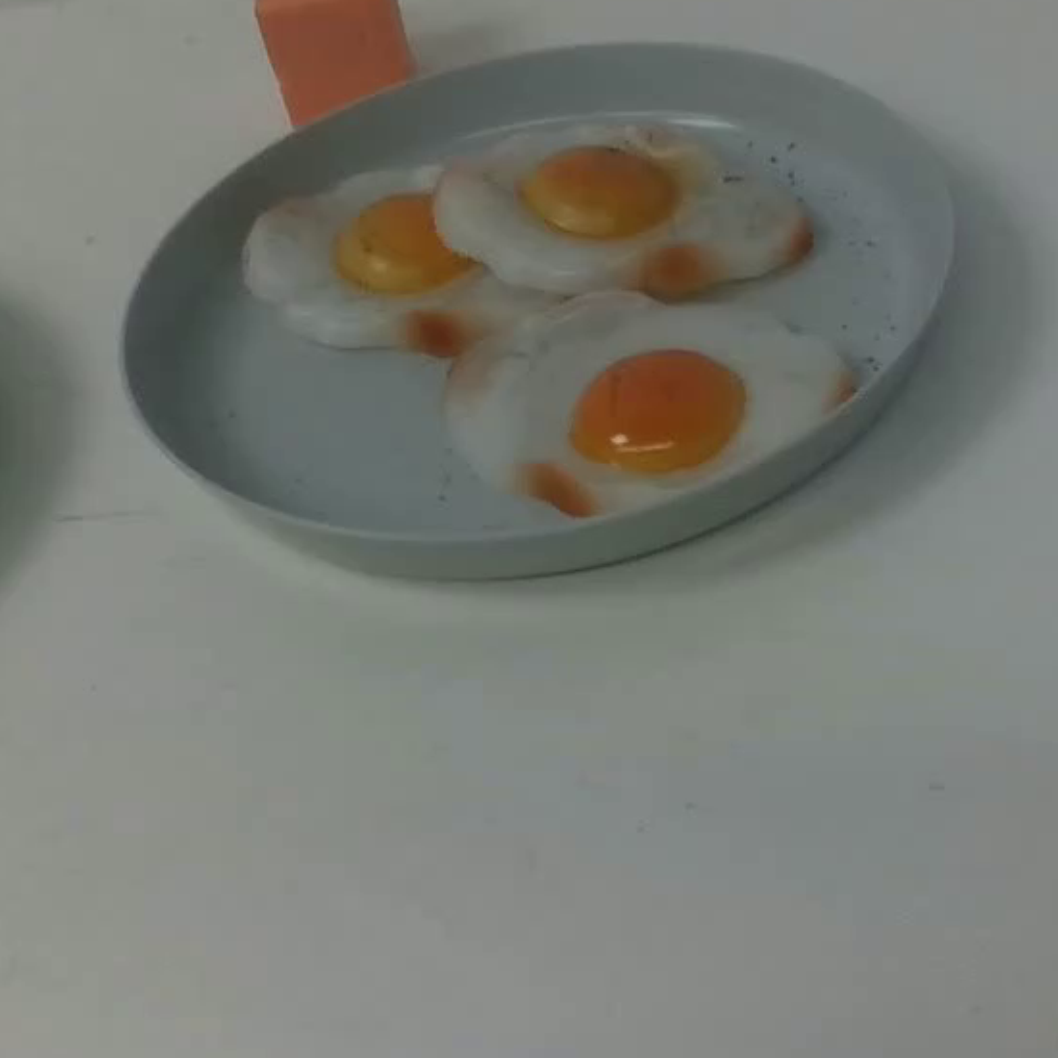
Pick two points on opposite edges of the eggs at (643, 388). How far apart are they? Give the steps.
Real size ≈ 7.8 cm
Opposite edges: (464, 458), (796, 330)
Apparent size = √((796 − 464)² + (458 − 330)²) = 356 px
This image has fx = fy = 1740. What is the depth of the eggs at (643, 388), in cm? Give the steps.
Distance = focal length × real size ÷ apparent size = 1740 × 7.8 ÷ 356 = 38.1 cm
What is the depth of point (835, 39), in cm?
48.4
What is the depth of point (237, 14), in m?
0.55
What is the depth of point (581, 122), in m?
0.46
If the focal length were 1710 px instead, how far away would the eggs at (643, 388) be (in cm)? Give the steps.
Distance = focal length × real size ÷ apparent size = 1710 × 7.8 ÷ 356 = 37.5 cm
